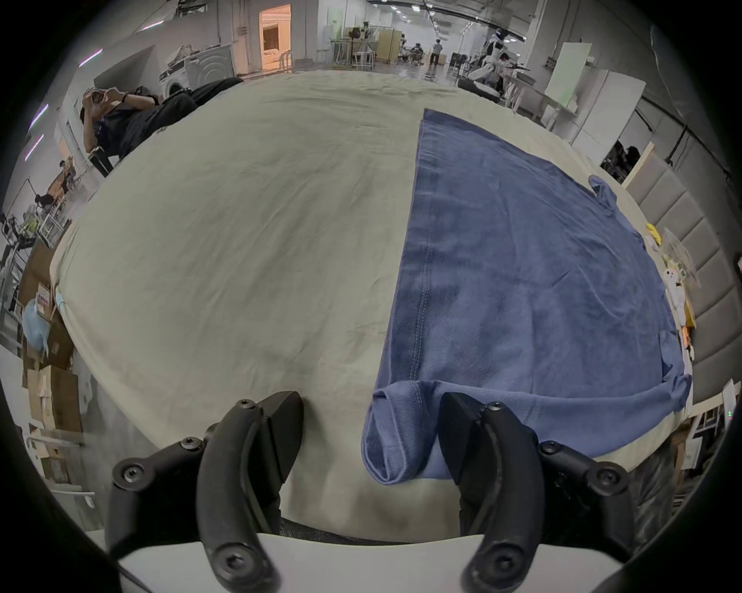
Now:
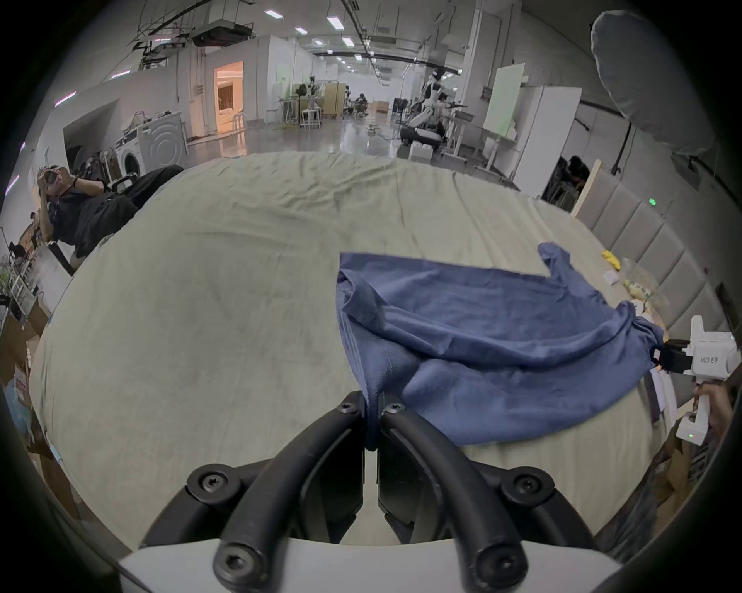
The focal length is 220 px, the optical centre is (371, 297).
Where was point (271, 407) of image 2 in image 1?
[359, 175]
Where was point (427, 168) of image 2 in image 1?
[488, 101]
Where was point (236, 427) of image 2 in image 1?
[316, 186]
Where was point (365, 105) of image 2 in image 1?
[421, 55]
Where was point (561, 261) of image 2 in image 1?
[609, 193]
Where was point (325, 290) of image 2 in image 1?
[409, 129]
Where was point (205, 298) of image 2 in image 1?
[291, 125]
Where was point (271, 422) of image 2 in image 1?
[358, 184]
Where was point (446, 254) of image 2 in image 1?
[510, 144]
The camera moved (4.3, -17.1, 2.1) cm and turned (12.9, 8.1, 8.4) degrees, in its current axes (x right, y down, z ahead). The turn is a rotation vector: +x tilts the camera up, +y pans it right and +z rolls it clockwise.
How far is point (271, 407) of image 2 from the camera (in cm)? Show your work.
Match in image 1: (359, 175)
Lens distortion: too large to triangulate
Depth by eye: about 18.0 cm
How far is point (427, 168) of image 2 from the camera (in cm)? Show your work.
Match in image 1: (488, 101)
Lens distortion: too large to triangulate
Depth by eye: about 72.7 cm
